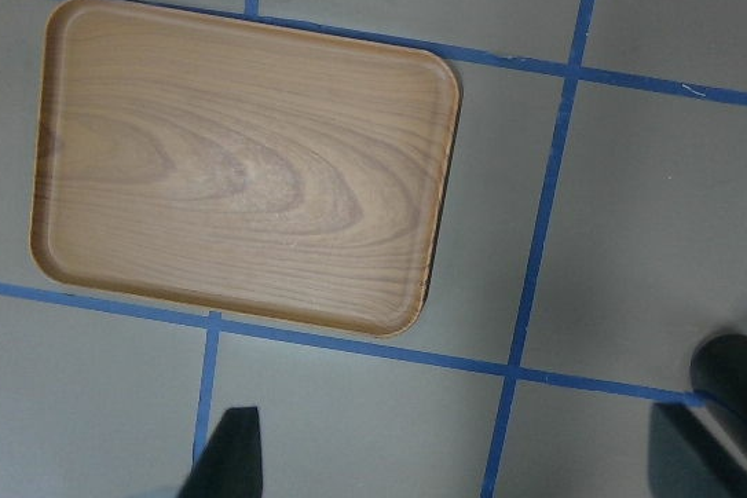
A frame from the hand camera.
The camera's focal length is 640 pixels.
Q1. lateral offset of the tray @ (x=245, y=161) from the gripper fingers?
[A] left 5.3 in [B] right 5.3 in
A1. A

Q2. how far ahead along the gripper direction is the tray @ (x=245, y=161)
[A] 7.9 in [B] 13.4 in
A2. B

